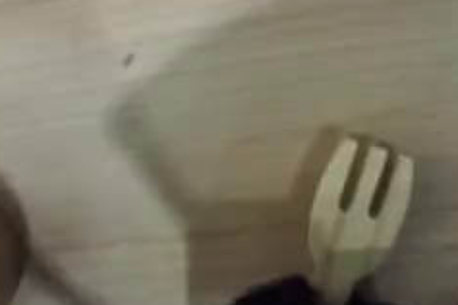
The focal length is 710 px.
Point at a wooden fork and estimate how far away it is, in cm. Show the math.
Location: (362, 197)
Endpoints: (321, 292), (386, 146)
Size in pixels = √((386 − 321)² + (292 − 146)²) = 160 px
Physical size ≈ 4.7 cm
Depth = focal length × physical size ÷ size in pixels = 710 × 4.7 ÷ 160 = 20.9 cm
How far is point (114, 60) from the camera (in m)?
0.19
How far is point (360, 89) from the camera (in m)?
0.20
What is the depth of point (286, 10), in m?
0.19
